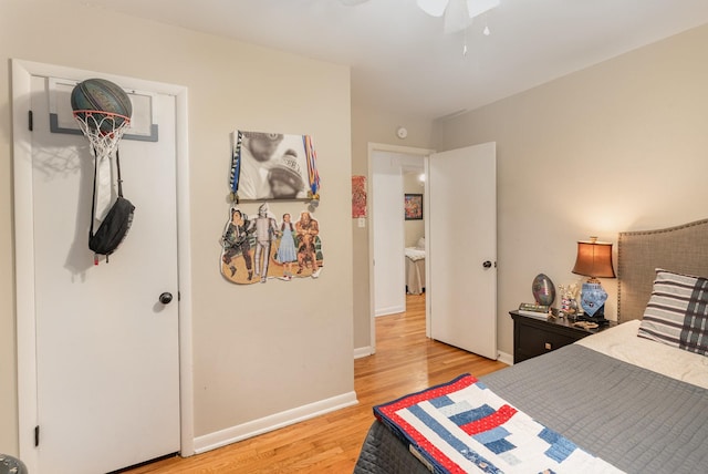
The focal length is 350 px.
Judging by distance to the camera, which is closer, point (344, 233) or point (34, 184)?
point (34, 184)

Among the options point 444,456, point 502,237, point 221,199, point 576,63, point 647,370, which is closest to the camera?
point 444,456

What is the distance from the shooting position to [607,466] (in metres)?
0.98

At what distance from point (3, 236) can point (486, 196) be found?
3405 millimetres

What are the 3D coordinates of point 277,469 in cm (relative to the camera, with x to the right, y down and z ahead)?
(-43, 130, 196)

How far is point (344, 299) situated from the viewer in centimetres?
260

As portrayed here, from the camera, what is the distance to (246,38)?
2145mm

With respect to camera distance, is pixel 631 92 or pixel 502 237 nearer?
pixel 631 92

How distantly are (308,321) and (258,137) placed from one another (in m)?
1.28

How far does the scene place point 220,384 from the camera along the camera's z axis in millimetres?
2170

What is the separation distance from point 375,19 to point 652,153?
1.99 meters

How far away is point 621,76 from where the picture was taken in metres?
2.43

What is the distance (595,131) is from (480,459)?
2567mm

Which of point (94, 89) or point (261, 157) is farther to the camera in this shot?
point (261, 157)

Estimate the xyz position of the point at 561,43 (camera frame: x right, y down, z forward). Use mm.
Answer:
(1345, -1251, 2256)

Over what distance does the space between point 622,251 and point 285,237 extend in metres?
2.32

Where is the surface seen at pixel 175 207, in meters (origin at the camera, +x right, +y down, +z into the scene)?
(-1.04, -0.17, 2.04)

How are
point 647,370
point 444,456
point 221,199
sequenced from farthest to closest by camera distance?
1. point 221,199
2. point 647,370
3. point 444,456

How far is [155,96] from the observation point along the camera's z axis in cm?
196

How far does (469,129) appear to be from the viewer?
3635 mm

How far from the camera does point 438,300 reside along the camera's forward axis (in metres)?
3.90

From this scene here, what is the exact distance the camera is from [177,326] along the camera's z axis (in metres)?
2.06

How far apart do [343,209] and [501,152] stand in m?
1.76
